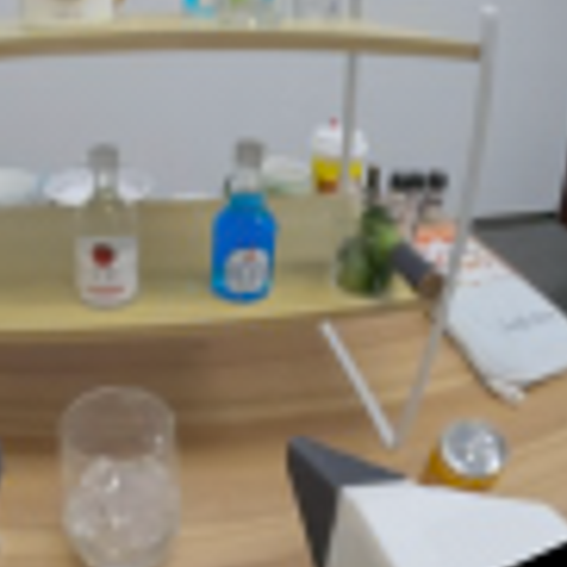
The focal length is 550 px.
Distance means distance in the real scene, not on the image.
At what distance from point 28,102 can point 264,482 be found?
1.898 metres

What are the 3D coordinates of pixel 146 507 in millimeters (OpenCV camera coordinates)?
(-67, 126, 277)

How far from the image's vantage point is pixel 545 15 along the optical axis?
234.6cm

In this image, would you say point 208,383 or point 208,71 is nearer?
point 208,383

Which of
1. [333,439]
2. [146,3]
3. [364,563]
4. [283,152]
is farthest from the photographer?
[283,152]

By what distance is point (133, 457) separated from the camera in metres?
0.338

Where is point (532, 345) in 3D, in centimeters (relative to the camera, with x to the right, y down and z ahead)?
(29.2, 8.1, 57.7)

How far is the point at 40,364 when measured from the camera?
19.73 inches

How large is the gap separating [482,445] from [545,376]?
0.250 m

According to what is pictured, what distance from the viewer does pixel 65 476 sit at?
27.0 cm

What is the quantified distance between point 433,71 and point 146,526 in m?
2.405

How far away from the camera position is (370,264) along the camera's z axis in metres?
0.357

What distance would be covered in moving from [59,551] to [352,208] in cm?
31.0

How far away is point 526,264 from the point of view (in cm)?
248.7

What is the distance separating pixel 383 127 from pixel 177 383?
207.3 centimetres

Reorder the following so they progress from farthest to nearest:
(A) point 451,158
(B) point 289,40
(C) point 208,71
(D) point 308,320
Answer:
(A) point 451,158 → (C) point 208,71 → (D) point 308,320 → (B) point 289,40

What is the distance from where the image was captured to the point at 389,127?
7.748 feet

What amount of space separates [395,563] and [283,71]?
2194mm

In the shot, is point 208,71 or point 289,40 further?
point 208,71

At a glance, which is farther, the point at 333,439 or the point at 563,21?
the point at 563,21

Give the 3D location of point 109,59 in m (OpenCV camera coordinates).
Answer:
(-0.635, -0.844, 1.848)

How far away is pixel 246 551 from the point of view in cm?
35.8

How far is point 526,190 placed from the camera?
9.247 ft
